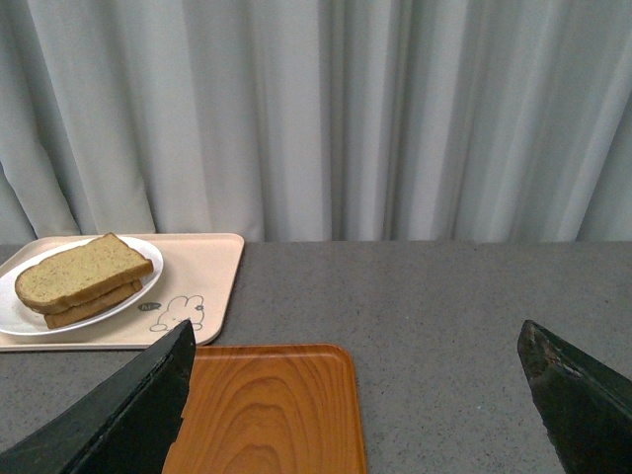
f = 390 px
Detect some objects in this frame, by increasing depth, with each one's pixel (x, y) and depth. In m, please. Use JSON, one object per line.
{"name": "brown wooden cutting board", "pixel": [273, 409], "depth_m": 0.403}
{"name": "bread slice", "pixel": [89, 309], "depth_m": 0.492}
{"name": "bread slice", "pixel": [77, 276], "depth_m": 0.496}
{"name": "white plate", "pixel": [16, 319], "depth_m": 0.516}
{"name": "beige tray", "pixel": [196, 281], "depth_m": 0.602}
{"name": "gray curtain", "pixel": [482, 120], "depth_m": 0.644}

